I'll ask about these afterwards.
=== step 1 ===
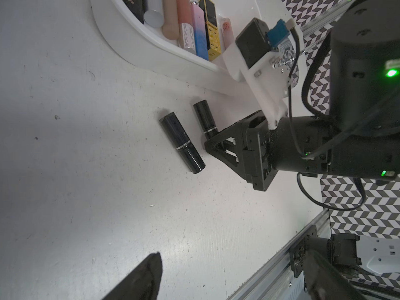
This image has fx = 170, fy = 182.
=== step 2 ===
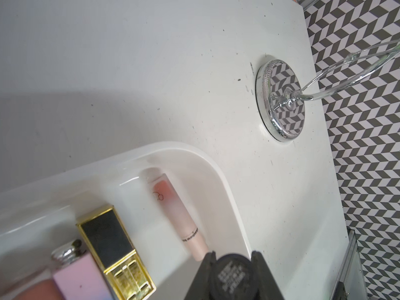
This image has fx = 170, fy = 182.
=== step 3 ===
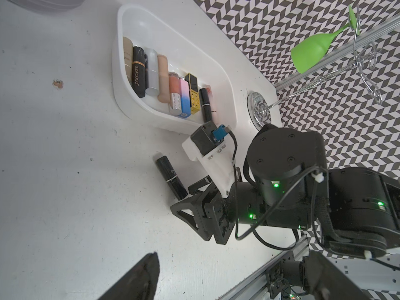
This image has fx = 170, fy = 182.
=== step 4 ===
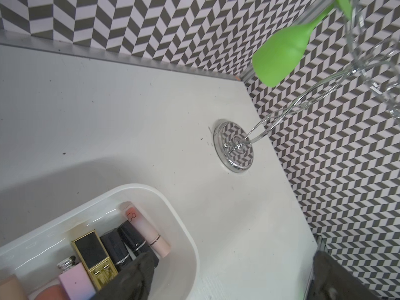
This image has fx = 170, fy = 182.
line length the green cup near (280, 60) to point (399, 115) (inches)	17.0
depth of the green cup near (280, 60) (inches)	12.9
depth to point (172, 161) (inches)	14.4
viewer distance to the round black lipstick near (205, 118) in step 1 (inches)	9.8
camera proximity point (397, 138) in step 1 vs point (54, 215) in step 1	point (397, 138) in step 1
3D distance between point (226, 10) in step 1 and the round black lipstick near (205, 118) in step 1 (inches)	8.0
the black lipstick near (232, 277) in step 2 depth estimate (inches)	2.6
